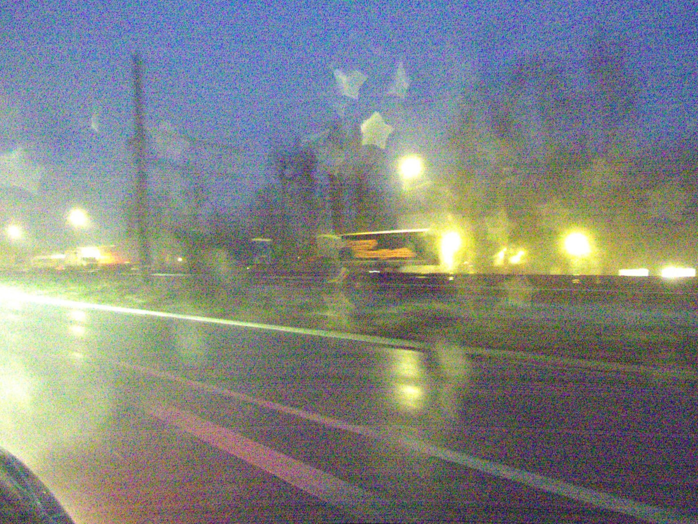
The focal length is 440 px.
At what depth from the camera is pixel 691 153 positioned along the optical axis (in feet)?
119

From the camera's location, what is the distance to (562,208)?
3712cm

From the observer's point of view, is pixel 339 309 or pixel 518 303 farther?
pixel 339 309

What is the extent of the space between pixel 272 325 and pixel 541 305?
6.59m

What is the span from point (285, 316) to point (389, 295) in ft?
11.6

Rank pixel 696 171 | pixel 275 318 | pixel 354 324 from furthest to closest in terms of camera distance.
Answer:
pixel 696 171, pixel 275 318, pixel 354 324

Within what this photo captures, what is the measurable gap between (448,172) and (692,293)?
34903mm

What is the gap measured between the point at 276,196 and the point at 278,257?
36.5 feet

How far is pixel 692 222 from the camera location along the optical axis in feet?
169

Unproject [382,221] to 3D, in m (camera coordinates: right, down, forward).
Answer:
(4.82, -5.59, 61.49)

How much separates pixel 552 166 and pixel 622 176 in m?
5.49

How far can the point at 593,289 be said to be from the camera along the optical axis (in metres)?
10.7

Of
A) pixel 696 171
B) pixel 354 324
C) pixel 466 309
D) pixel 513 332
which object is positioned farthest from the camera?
pixel 696 171

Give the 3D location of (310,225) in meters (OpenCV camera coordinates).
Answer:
(-5.00, -4.68, 57.40)

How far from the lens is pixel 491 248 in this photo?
4942cm

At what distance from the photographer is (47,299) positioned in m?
19.1

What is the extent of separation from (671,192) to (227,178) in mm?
38044

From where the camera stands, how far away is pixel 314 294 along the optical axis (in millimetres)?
14808

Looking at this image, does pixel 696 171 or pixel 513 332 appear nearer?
pixel 513 332

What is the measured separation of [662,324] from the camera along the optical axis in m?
7.53

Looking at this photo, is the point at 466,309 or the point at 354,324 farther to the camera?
the point at 466,309

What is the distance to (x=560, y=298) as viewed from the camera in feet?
36.5

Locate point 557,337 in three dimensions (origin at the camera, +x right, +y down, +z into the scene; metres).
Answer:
(3.62, 1.28, 7.42)
